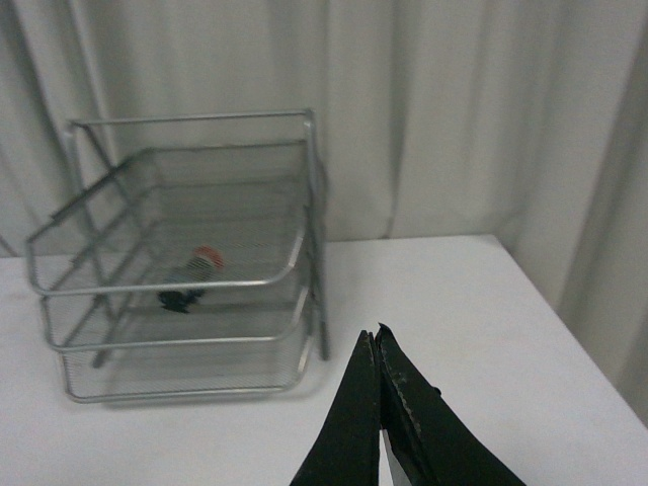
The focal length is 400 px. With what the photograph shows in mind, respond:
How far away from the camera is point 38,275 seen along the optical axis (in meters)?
0.379

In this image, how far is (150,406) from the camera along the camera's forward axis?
0.442 metres

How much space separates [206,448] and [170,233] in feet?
1.225

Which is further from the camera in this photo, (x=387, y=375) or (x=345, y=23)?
(x=345, y=23)

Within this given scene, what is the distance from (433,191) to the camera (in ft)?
2.201

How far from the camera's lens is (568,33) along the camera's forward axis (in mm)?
520

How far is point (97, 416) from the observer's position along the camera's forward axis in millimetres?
433

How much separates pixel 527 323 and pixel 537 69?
0.353 metres

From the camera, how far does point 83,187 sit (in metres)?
0.511

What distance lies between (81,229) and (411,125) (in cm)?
46.2

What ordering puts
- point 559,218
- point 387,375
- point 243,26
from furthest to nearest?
1. point 559,218
2. point 243,26
3. point 387,375

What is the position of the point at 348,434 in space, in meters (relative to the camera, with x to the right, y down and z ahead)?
(0.004, 0.031, 0.066)

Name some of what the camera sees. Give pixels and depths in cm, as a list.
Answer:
- rack (315, 203): 46.3 cm

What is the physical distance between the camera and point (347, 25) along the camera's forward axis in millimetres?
519

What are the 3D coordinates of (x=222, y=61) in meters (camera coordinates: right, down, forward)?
(-0.139, -0.254, 0.544)

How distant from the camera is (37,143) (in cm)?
57.9

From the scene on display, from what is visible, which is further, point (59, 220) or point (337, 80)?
point (337, 80)

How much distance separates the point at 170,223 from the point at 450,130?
46.2 centimetres
